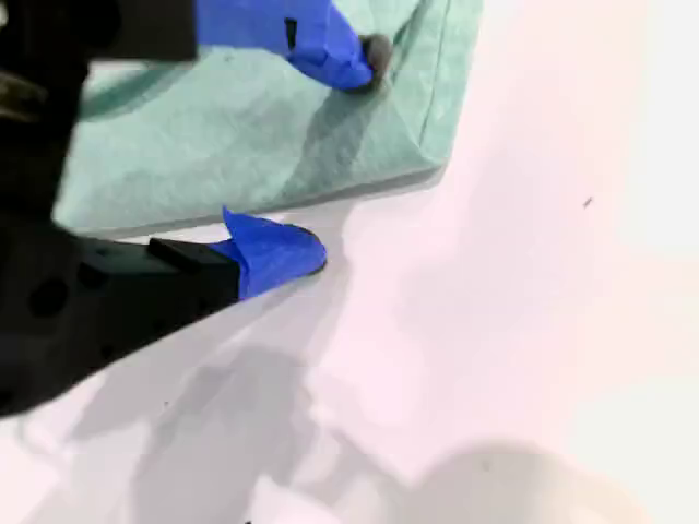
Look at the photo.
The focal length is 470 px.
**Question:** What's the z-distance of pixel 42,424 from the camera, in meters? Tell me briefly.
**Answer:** 0.172 metres from the camera.

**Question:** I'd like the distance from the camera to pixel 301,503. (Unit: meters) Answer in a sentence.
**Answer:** It's roughly 0.134 metres from the lens.

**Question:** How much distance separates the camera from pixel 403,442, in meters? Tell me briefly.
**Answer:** Maybe 0.131 metres.

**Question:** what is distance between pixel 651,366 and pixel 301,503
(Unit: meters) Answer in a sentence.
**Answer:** The distance is about 0.101 metres.

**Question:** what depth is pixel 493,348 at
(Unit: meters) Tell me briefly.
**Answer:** Around 0.131 metres.

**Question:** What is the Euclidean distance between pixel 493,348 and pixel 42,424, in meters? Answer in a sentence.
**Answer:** My estimate is 0.161 metres.

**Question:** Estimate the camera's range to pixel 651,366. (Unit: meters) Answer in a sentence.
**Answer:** It's 0.118 metres away.

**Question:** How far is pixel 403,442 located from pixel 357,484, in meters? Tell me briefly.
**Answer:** About 0.018 metres, straight-line.

